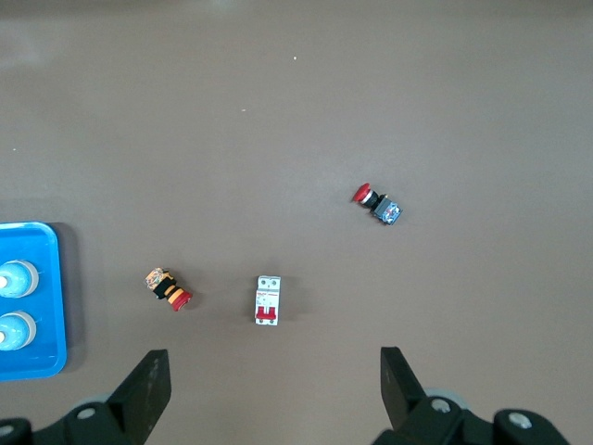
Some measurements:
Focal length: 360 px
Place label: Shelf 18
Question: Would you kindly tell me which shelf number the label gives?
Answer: Shelf 18

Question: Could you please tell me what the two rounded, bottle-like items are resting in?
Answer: They are resting in the tray on the left.

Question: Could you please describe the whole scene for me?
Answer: The photo looks down on a plain grey surface with a few small objects spread across it, including a white device and two little items with red ends. A tray holding two rounded items is partly visible at the left edge. The dark fingers of a gripper reach in from the bottom.

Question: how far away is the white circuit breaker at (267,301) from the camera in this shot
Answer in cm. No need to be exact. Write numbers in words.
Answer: Fifty-seven centimetres.

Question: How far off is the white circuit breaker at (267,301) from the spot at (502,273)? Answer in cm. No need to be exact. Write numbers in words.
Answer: Forty-two centimetres.

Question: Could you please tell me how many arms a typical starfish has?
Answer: Five arms

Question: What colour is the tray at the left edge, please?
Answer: The tray is blue.

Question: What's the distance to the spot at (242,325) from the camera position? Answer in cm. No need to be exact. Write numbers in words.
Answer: Sixty-three centimetres.

